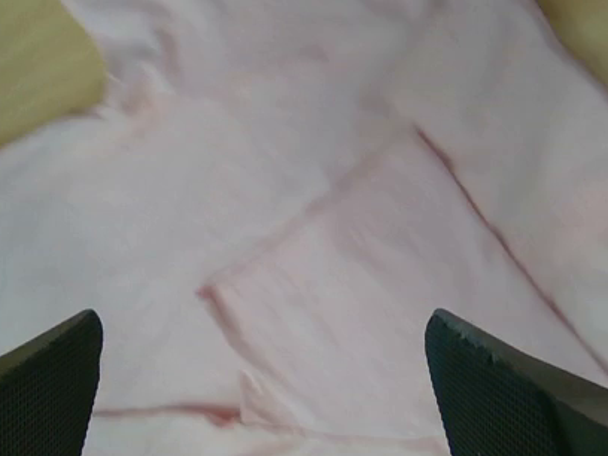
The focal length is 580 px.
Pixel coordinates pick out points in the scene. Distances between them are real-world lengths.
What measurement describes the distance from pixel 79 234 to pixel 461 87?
27.8 cm

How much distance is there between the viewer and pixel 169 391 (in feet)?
1.369

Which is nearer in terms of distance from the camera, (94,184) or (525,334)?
(525,334)

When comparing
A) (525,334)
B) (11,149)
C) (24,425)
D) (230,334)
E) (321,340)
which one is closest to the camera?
(24,425)

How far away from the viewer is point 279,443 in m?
0.389

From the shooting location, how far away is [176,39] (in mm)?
331

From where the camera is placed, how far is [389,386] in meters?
0.340

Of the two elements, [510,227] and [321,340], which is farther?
[321,340]

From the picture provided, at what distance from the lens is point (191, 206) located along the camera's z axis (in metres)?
0.360

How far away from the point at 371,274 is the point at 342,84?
0.342 feet

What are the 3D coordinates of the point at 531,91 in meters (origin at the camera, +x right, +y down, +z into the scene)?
(0.101, -0.061, 0.266)

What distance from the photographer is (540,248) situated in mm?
284

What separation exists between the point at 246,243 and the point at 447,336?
0.229 metres

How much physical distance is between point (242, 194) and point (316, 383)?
12.7cm

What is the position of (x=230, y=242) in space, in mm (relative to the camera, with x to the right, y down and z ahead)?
(-46, 9, 356)

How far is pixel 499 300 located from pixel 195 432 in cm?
24.5

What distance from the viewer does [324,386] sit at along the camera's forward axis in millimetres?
359

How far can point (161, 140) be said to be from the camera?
35.5 centimetres

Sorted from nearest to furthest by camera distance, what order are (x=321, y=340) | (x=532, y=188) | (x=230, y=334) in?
(x=532, y=188) < (x=321, y=340) < (x=230, y=334)

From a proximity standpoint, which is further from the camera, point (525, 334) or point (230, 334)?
point (230, 334)

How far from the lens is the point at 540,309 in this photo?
292 mm

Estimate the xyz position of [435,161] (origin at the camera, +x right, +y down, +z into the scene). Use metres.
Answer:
(0.065, -0.033, 0.292)

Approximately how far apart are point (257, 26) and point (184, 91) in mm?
61
